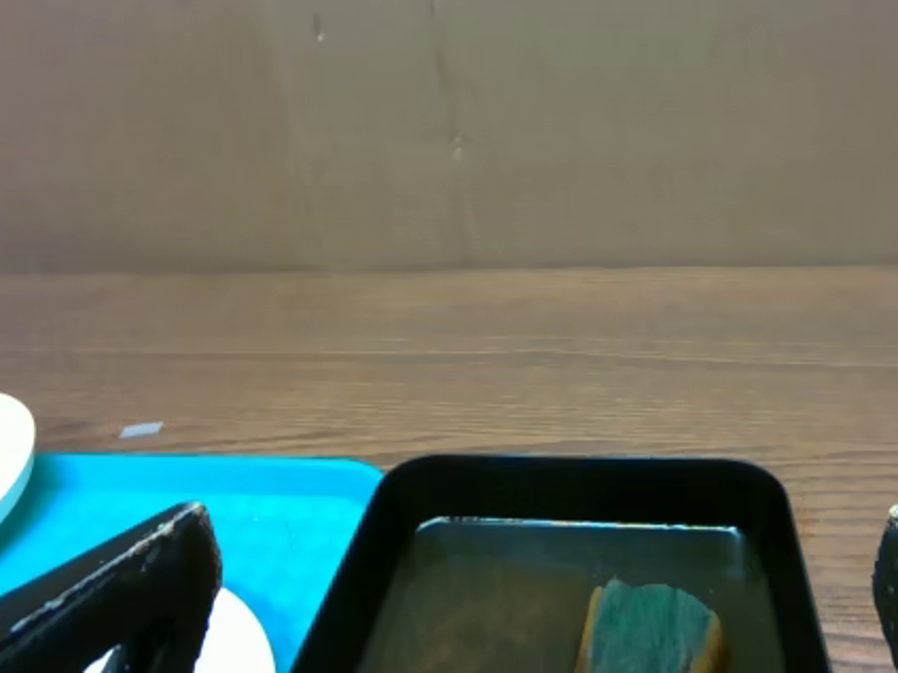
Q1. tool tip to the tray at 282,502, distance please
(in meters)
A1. Distance is 0.321 m.

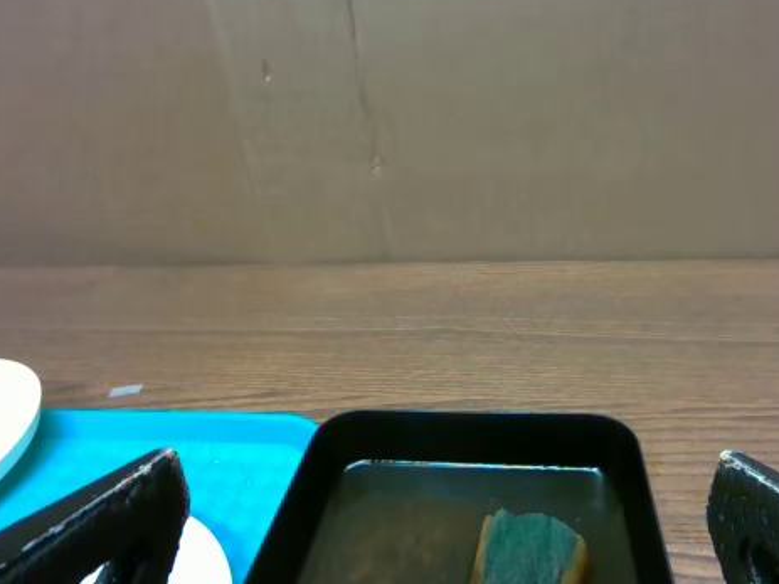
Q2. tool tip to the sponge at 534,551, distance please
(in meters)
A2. Distance is 0.187 m.

